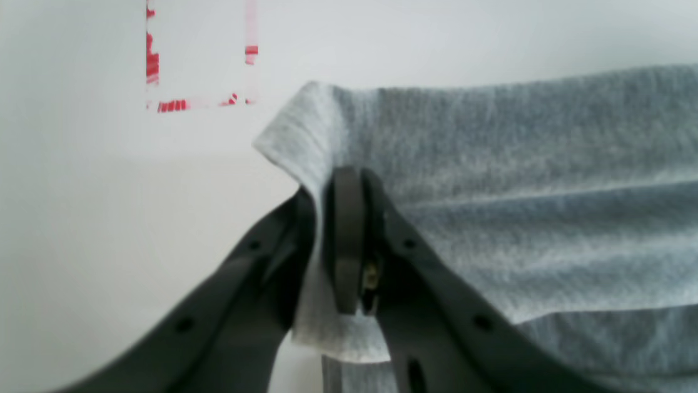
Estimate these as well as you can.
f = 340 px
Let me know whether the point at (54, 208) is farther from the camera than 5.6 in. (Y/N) Y
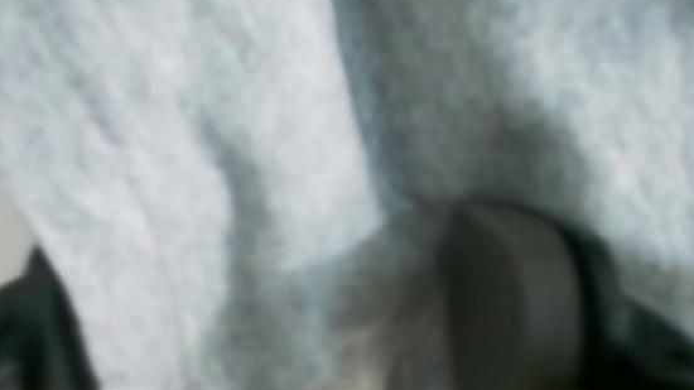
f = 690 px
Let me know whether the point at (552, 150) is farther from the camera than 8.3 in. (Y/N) N
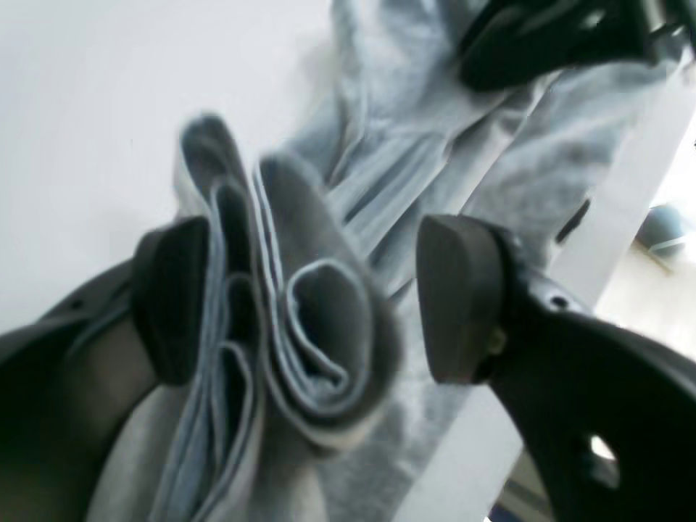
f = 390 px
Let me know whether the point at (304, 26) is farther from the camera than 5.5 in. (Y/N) Y
